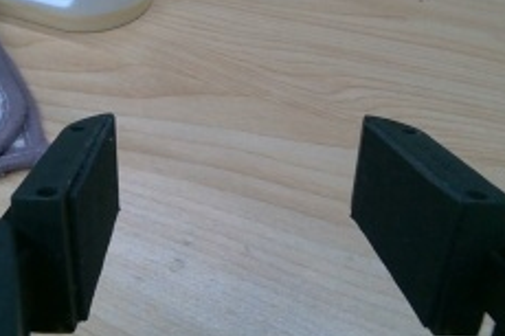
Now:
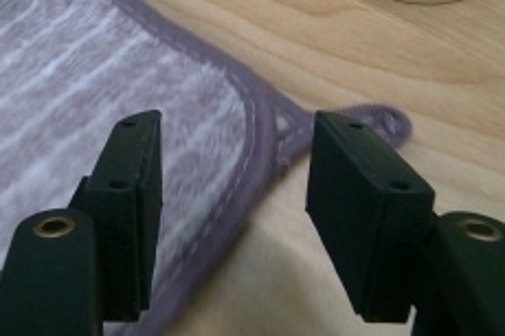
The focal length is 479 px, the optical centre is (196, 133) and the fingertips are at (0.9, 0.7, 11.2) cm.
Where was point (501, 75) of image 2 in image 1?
[129, 63]
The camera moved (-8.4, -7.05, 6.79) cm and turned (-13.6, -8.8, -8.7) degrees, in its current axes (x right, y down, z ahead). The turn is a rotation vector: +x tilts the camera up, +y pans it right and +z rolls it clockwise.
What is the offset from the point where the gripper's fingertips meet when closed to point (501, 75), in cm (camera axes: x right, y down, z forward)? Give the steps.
Same point in image 1: (129, 63)
Lens distortion: small
Corrected for the turn = (129, 63) rotated by (13.6, 8.8, 8.7) degrees = (222, -63)
Parallax in x = 222 - 501 = -279 px
Pixels from centre = 222 - 196 = 26 px
Depth = (focal length · move right - pixels from centre · move ahead) / parallax = (479 · (-8.4) - 26 · 6.79) / (-279) = (-4023.6 - 176.54) / (-279) = -4200.14 / (-279) = 15.1 cm
Right of the camera = (x - centre x) · depth / focal length = (501 - 196) · 15.1 / 479 = 9.6 cm
Down from the camera = (y - centre y) · depth / focal length = (75 - 133) · 15.1 / 479 = -1.8 cm
Offset = (right, down, depth) - fingertips = (9.6, -1.8, 15.1) - (0.9, 0.7, 11.2) = (8.7, -2.5, 3.9) cm
Is that point where the fingertips would close? no
